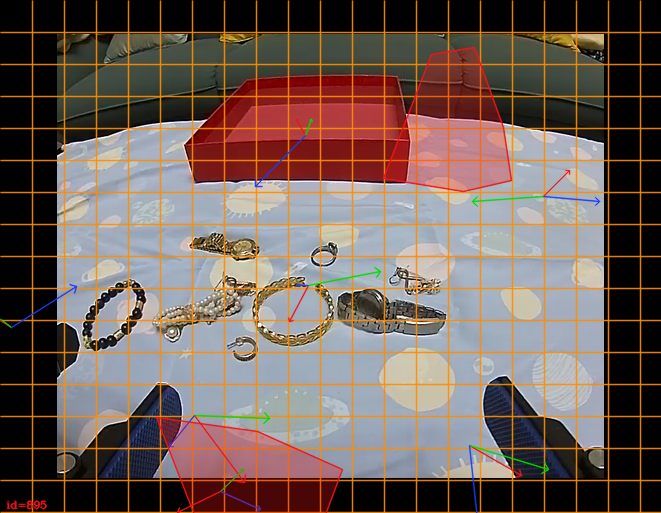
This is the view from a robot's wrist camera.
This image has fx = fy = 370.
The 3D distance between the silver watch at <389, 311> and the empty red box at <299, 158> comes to 199 mm.
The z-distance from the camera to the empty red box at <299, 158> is 370 mm.
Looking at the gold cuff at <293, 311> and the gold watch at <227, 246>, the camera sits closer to the gold cuff.
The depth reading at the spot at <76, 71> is 1098 mm.
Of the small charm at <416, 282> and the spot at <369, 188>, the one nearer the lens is the small charm at <416, 282>.
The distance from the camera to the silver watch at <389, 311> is 244 mm.
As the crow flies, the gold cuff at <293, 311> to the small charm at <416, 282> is 95 mm.
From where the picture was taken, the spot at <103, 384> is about 220 mm away.
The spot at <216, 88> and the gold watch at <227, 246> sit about 857 mm from each other.
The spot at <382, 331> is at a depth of 244 mm.
